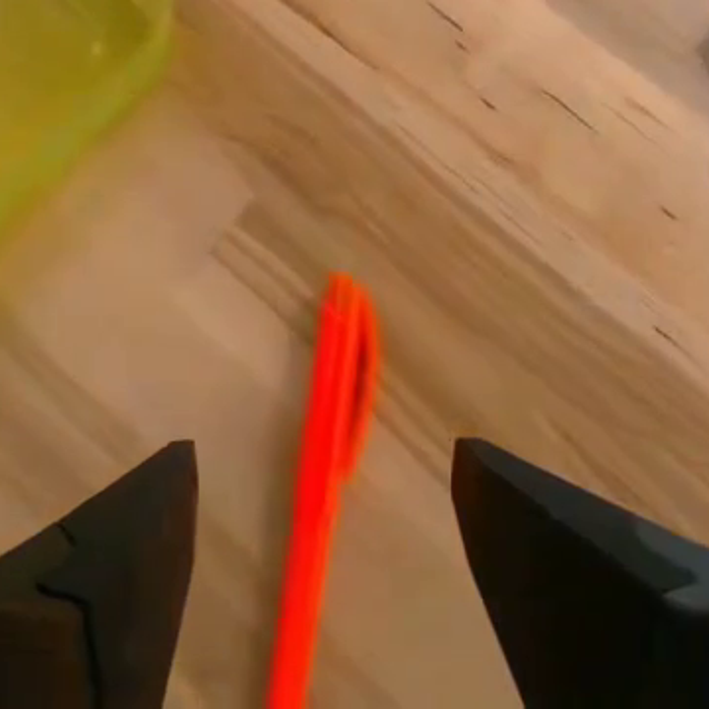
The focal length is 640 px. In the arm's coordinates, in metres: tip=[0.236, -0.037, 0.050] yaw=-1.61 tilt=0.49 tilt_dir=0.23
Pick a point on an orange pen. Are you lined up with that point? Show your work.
Orange pen: at (347, 347)
Going straight down, the gripper lands at: (345, 451)
Error right in the picture ≈ 0.000 m
Error up in the picture ≈ 0.027 m
Picture right, in the arm's axes = (cos(yaw), sin(yaw)) = (cos(-1.61), sin(-1.61)) = (-0.039, -0.999)
Picture up, in the arm's axes = (-sin(yaw), cos(yaw)) = (0.999, -0.039)
Move = error right · picture right + error up · picture up = 0.000 · (-0.039, -0.999) + 0.027 · (0.999, -0.039) = (0.027, -0.001) m
Target = tip + move = (0.236, -0.037) + (0.027, -0.001) = (0.263, -0.038) m
Distance to move = √(0.027² + (-0.001)²) = 0.027 m
Lined up (within 0.02 m)? 0.027 ≥ 0.02, so no
